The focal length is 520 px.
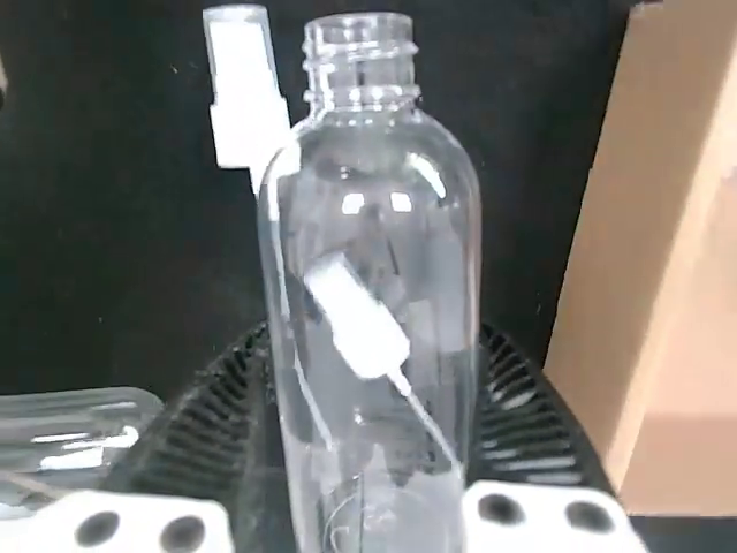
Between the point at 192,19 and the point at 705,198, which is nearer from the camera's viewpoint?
the point at 705,198

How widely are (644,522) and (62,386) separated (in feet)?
0.829

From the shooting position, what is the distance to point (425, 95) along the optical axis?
0.169 metres

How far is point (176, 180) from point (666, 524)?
25.6cm

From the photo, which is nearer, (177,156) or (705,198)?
(705,198)

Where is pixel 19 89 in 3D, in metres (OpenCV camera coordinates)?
(-0.105, -0.055, 0.160)

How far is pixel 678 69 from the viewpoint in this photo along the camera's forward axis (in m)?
0.138

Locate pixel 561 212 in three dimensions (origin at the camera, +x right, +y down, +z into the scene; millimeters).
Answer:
(71, -21, 186)

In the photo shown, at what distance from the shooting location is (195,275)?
0.184 m

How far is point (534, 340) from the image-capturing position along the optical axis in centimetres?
20.2

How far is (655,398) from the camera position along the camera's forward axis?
0.218 meters

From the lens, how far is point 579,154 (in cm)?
18.0

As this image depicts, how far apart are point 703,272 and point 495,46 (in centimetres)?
11.9

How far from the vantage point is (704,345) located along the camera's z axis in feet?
0.697

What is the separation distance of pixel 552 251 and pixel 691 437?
0.105 meters

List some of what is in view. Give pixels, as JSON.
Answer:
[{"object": "clear bottle", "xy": [370, 288]}]

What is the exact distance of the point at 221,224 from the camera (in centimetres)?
17.8

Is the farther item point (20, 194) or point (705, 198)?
point (20, 194)
